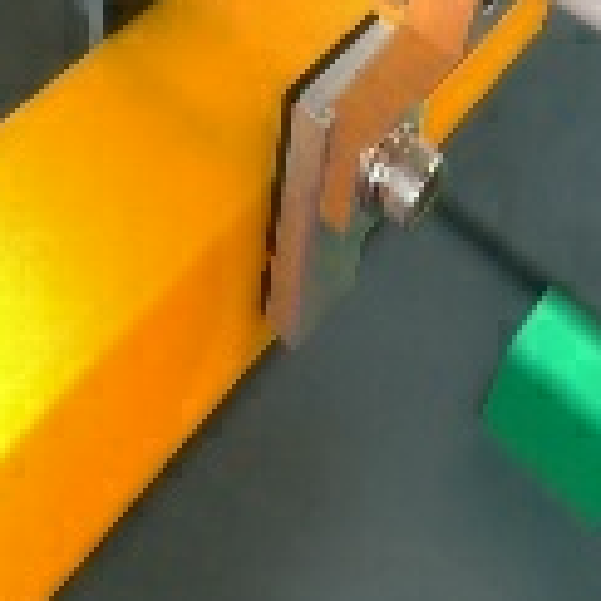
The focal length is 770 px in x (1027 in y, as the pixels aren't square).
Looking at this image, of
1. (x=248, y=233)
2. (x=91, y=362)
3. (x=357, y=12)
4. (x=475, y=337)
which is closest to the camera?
(x=91, y=362)

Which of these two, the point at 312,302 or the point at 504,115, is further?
the point at 504,115

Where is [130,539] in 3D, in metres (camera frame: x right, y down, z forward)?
(-0.073, 0.077, 0.322)

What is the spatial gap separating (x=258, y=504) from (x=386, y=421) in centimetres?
7.0

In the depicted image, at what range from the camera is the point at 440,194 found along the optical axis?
0.441m

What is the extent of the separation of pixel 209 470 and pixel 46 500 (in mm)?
234

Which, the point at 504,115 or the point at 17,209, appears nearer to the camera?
the point at 17,209

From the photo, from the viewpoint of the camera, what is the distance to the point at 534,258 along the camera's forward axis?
42.0cm

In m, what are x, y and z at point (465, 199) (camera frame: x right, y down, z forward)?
(0.086, -0.040, 0.435)

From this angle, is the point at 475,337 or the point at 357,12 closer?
the point at 357,12

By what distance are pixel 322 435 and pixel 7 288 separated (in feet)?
0.851

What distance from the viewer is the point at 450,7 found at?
4.47 inches

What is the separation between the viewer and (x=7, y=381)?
10.4 cm

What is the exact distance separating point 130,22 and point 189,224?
4.3 cm

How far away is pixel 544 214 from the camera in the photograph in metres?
0.418

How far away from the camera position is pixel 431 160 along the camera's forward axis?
0.123m

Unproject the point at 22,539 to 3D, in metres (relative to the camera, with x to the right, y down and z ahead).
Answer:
(-0.042, 0.027, 0.111)

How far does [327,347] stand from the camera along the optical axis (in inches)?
15.22

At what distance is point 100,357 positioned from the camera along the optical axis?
0.110m

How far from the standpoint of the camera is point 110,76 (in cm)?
14.0

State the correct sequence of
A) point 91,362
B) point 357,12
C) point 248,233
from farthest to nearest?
1. point 357,12
2. point 248,233
3. point 91,362

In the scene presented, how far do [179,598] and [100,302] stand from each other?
0.219 m
